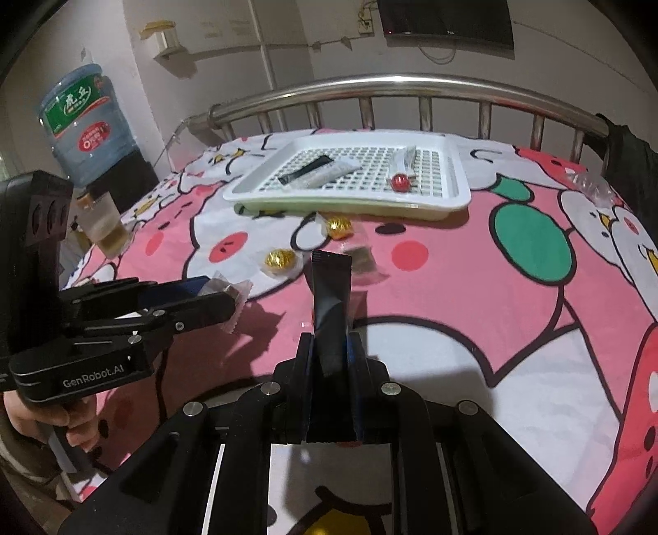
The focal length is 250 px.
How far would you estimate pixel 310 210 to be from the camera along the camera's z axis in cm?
30.3

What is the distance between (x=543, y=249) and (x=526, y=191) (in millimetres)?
139

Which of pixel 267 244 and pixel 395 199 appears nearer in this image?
pixel 395 199

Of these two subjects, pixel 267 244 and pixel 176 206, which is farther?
pixel 176 206

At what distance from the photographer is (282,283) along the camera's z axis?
233 mm

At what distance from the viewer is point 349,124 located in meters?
1.46

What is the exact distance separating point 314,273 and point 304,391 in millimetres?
81

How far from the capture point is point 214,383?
0.17 metres

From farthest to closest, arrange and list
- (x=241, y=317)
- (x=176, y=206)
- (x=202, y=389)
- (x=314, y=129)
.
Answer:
(x=314, y=129), (x=176, y=206), (x=241, y=317), (x=202, y=389)

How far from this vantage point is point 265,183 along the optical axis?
0.38 m

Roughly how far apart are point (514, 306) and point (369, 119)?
52.2 centimetres

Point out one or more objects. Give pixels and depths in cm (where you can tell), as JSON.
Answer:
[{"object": "clear wrapper", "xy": [592, 185]}, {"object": "long black snack packet", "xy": [331, 296], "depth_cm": 13.5}, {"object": "glass", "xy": [105, 222]}, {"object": "water bottle", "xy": [80, 124]}]

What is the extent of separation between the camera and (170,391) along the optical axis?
167mm

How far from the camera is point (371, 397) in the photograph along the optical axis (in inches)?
2.92

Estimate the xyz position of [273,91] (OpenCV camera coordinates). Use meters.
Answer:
(-0.135, -0.468, 0.510)

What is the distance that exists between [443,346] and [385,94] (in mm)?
532

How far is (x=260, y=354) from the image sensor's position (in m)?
0.18

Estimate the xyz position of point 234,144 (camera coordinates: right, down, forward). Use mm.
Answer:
(-262, -372, 618)
